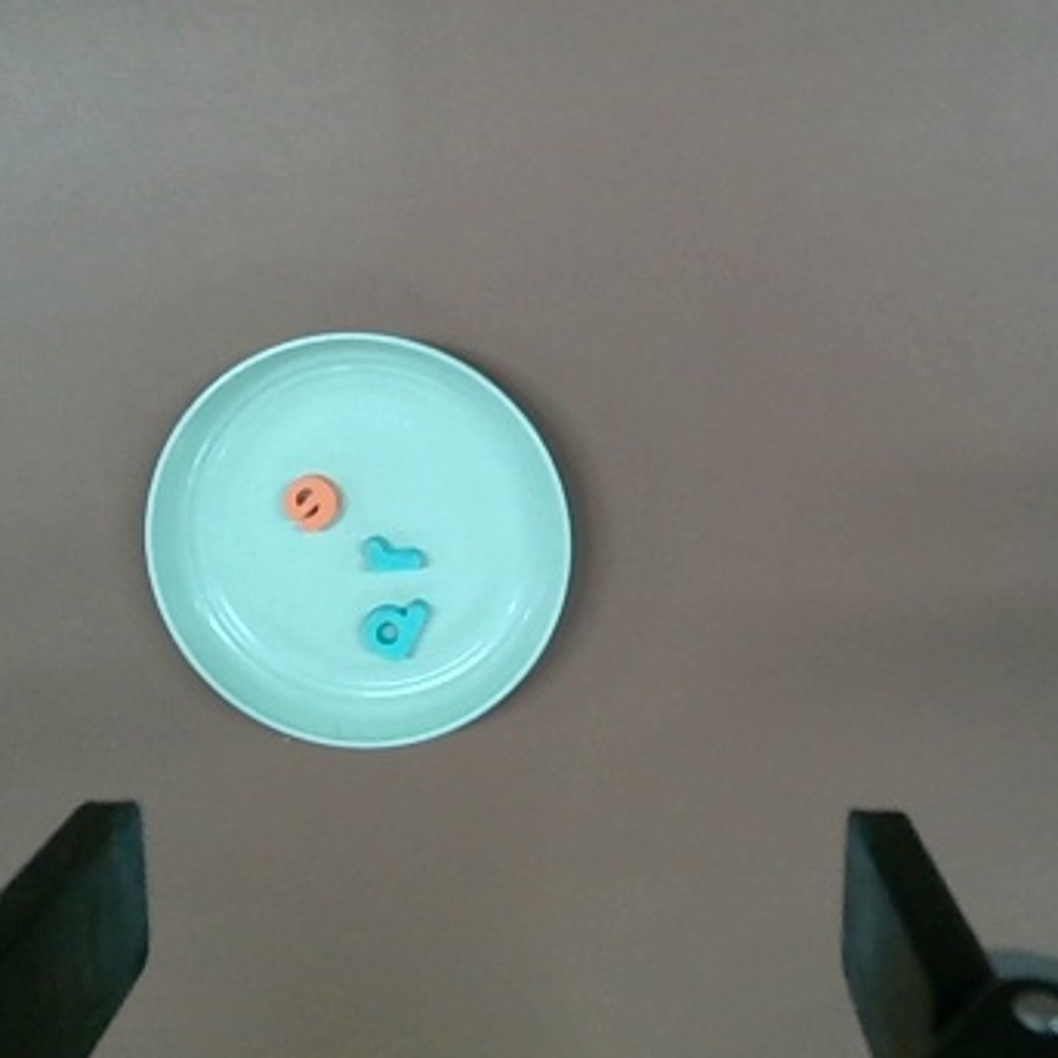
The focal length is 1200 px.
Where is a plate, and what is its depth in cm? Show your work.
Position in the image: (374, 627)
Edge pixels: (146, 541), (569, 541)
Apparent span = 569 − 146 = 423 px
True span ≈ 19.7 cm
Distance from the camera = focal length × true span ÷ apparent span = 1200 × 19.7 ÷ 423 = 55.9 cm
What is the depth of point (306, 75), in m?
0.55
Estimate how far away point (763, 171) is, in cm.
55.1
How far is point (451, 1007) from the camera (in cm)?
61.6
